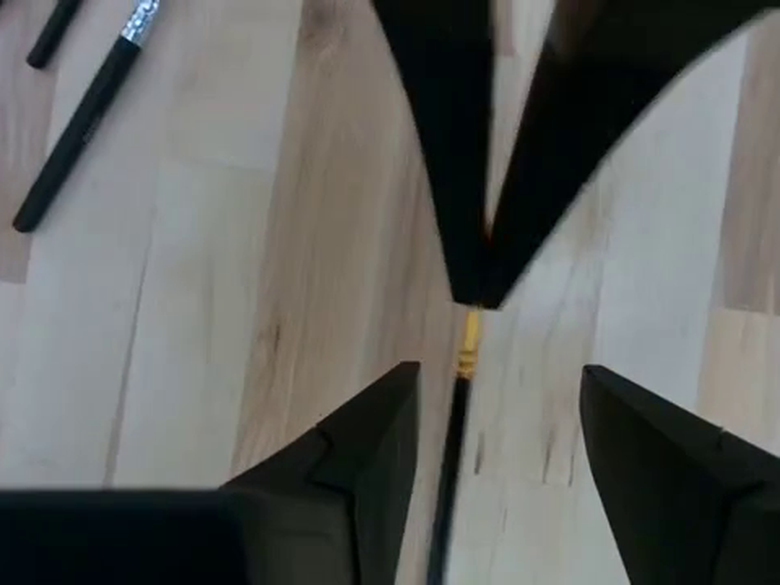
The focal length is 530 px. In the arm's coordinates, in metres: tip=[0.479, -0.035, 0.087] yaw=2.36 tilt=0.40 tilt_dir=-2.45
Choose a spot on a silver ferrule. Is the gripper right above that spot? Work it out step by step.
Silver ferrule: at (129, 33)
Going straight down, the gripper lands at: (469, 353)
Offset right in the image ≈ -0.129 m
Offset up in the image ≈ 0.120 m
Image right, in the arm's axes = (cos(yaw), sin(yaw)) = (cos(2.36), sin(2.36)) = (-0.710, 0.704)
Image up, in the arm's axes = (-sin(yaw), cos(yaw)) = (-0.704, -0.710)
Move = offset right × image right + offset up × image up = -0.129 × (-0.710, 0.704) + 0.120 × (-0.704, -0.710) = (0.007, -0.176) m
New position = tip + move = (0.479, -0.035) + (0.007, -0.176) = (0.486, -0.211) m
Length of the move = √(0.007² + (-0.176)²) = 0.176 m
Lined up (within 0.02 m)? 0.176 ≥ 0.02, so no
